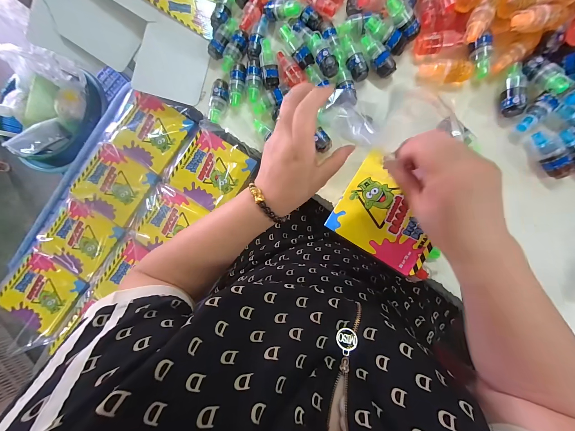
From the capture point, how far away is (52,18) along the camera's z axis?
17.95 inches

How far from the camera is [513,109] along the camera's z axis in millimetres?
378

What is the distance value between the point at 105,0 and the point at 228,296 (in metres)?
0.601

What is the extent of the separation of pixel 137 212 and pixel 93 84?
1.988ft

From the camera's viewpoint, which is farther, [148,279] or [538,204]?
[538,204]

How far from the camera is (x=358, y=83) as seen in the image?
43.2cm

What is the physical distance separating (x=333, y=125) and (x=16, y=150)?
93.5 cm

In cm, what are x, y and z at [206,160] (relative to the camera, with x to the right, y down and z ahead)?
(-15.8, -10.8, 47.3)

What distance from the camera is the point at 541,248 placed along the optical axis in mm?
382

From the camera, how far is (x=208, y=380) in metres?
0.173

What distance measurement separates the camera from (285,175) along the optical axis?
0.853 feet

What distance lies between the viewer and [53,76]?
71.0 cm

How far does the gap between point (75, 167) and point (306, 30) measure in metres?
0.582

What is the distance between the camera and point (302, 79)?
42.3 centimetres

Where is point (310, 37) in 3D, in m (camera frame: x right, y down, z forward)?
(0.039, -0.307, 0.417)

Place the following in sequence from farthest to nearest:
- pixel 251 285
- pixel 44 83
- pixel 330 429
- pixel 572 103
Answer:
pixel 44 83 → pixel 572 103 → pixel 251 285 → pixel 330 429

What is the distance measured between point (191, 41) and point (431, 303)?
0.669 meters

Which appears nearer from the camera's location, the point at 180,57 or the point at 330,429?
the point at 330,429

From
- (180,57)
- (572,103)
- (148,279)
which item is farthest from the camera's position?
(180,57)

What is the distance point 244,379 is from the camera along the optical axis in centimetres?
17.3

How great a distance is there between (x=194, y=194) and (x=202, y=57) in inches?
10.43

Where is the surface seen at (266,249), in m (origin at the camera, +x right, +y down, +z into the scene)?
(-0.041, 0.065, 0.467)

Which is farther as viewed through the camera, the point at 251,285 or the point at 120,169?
the point at 120,169
